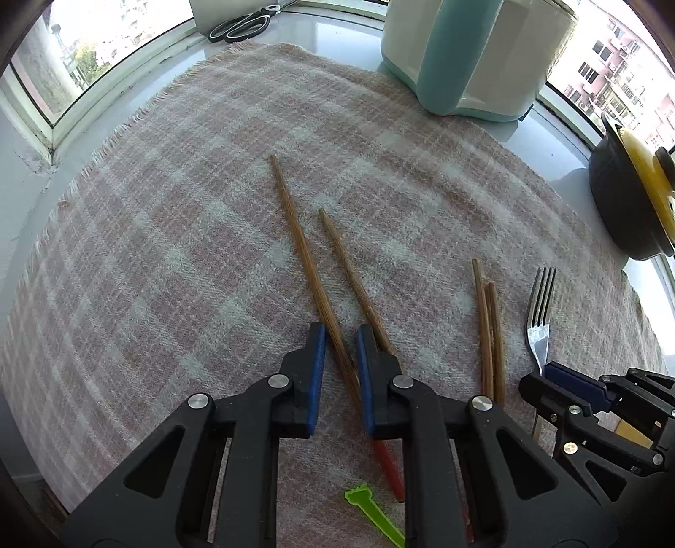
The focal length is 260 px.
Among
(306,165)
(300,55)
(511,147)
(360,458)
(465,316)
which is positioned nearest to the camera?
(360,458)

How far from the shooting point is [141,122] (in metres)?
0.172

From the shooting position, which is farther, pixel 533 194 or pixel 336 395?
pixel 533 194

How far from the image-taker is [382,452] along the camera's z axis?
4.19 inches

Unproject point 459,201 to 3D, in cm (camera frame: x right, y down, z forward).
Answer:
(7.8, -4.3, 15.3)

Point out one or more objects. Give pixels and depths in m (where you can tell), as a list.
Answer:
- yellow lid (644, 168)
- checked cloth (190, 236): 0.139 m

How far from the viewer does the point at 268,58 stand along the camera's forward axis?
20.0 centimetres

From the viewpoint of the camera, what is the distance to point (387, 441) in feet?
0.362

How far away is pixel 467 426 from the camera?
0.200 ft

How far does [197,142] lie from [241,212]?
83 mm

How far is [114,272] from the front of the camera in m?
0.128

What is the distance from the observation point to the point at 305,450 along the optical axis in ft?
0.351

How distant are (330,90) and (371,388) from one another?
0.216 metres

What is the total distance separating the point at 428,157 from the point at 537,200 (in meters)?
0.101

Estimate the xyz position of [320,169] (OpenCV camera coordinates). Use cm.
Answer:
(-1.2, -6.1, 15.5)

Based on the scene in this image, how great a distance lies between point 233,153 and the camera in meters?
0.158

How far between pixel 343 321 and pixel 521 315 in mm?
114

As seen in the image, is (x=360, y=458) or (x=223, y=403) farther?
(x=360, y=458)
